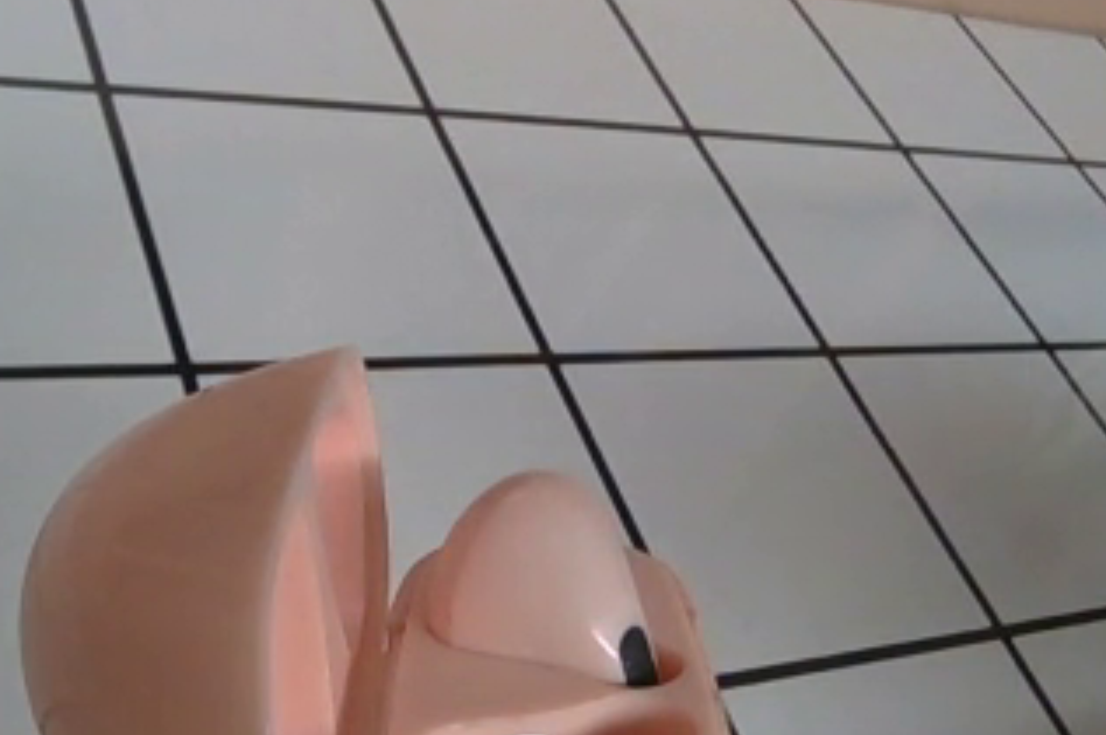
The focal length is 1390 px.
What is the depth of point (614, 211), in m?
0.426
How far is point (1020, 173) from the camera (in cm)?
54.6
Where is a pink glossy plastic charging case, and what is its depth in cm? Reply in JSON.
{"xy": [239, 712], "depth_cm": 6.4}
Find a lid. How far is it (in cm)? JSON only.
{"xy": [201, 624], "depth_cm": 6.5}
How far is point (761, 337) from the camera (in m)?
0.414
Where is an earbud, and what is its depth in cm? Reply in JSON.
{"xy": [526, 579], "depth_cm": 8.5}
